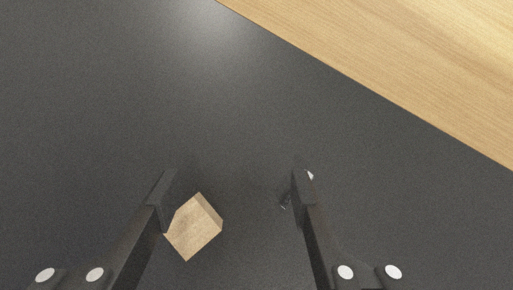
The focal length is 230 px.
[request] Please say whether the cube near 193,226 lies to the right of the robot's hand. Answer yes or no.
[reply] no
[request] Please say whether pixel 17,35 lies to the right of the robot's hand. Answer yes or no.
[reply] no
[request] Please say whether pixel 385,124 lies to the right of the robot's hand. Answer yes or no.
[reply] yes
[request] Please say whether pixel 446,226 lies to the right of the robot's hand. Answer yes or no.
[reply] yes
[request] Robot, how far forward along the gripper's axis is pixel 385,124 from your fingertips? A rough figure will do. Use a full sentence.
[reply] The approach depth from the fingertips to pixel 385,124 is about 8cm.
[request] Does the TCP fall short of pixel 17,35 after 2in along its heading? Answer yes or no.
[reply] yes
